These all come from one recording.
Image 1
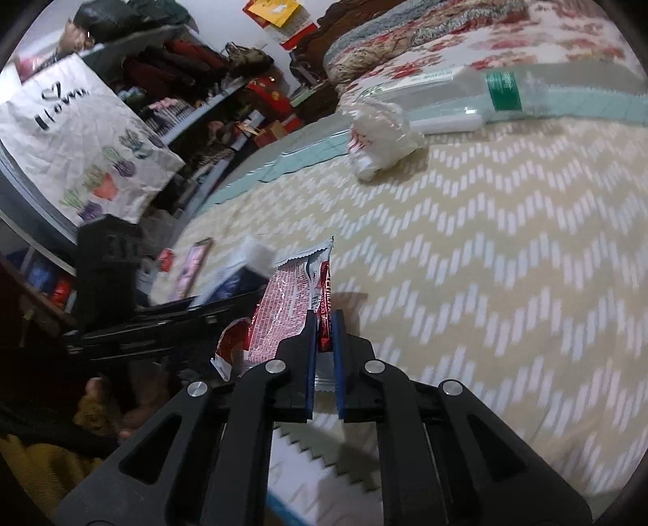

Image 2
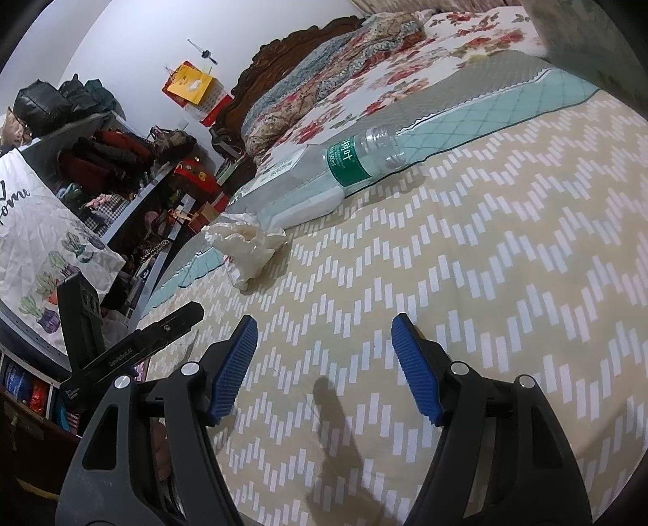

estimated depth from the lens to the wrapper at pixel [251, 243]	219 mm
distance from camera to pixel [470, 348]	94 mm
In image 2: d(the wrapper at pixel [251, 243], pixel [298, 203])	58 mm
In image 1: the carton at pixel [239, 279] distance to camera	158 mm
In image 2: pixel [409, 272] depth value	141 mm
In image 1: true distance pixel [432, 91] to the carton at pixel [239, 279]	222 mm
